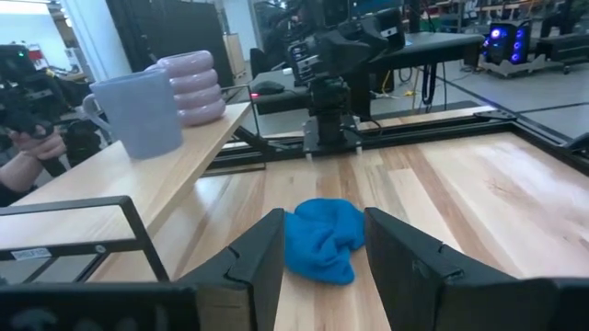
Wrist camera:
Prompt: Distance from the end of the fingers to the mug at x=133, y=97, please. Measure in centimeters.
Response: 31.9 cm

